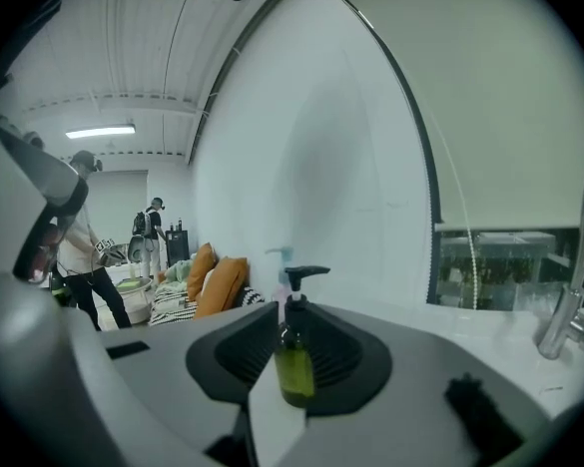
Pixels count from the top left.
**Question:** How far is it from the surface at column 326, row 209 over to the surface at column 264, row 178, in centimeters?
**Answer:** about 34.4 centimeters

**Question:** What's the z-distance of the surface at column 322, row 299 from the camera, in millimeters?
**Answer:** about 407 millimeters

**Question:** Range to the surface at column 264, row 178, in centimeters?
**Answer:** about 59.5 centimeters

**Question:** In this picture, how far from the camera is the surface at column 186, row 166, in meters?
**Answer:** about 3.021 meters

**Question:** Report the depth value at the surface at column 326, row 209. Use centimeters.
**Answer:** about 37.7 centimeters

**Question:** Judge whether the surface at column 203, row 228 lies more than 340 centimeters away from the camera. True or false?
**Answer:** false

